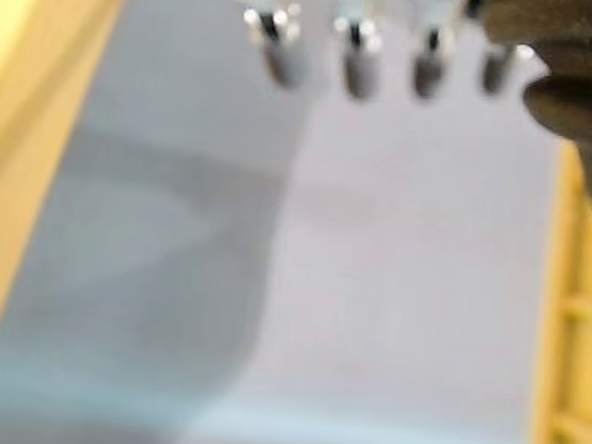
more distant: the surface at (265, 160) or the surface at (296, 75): the surface at (265, 160)
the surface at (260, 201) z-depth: 79 cm
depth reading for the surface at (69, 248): 73 cm
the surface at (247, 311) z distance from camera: 79 cm
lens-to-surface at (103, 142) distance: 74 cm
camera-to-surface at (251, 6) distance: 13 cm
